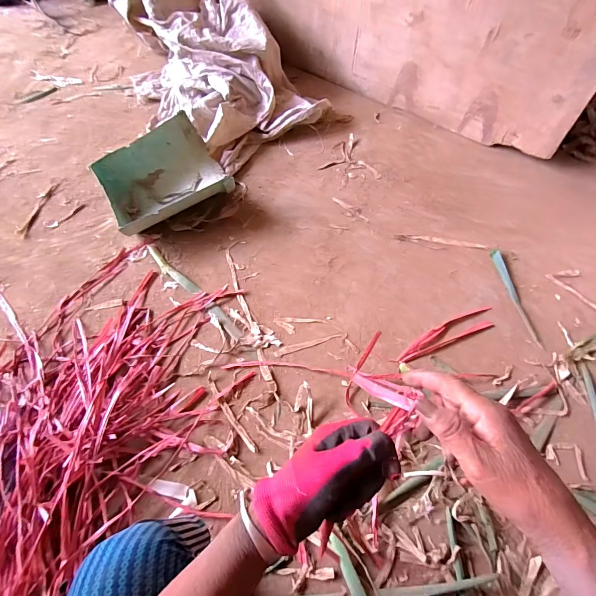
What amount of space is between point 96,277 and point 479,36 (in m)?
1.306

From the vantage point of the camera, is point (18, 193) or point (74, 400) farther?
point (18, 193)

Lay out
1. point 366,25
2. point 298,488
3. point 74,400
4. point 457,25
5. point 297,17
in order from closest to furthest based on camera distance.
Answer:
point 298,488
point 74,400
point 457,25
point 366,25
point 297,17

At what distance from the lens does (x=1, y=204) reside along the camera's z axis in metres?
1.143

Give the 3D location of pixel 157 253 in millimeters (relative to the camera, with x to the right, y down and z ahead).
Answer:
(-411, -131, 1010)

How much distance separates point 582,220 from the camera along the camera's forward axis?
3.156 feet

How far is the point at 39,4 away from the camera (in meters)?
1.840

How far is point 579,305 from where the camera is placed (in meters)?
0.845

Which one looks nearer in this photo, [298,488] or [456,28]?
[298,488]

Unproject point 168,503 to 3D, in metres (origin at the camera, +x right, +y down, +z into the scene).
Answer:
(-0.258, 0.411, 0.688)

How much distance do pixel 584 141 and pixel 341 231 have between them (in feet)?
2.797

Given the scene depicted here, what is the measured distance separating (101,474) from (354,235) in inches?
33.42

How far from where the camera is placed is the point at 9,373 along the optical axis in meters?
0.842

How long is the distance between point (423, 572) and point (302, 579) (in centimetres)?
21.7

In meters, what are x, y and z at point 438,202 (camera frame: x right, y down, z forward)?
(0.429, -0.292, 1.055)

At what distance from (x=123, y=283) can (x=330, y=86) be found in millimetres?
1098

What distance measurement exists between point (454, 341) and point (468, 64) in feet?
2.851

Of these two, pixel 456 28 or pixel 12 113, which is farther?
pixel 12 113

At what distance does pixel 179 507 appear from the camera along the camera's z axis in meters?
0.677

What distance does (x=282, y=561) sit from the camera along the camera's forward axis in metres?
0.638

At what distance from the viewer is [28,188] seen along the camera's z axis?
119.8 centimetres

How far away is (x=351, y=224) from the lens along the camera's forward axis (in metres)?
1.028

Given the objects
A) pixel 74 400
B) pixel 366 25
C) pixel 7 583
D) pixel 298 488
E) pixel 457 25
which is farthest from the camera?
pixel 366 25
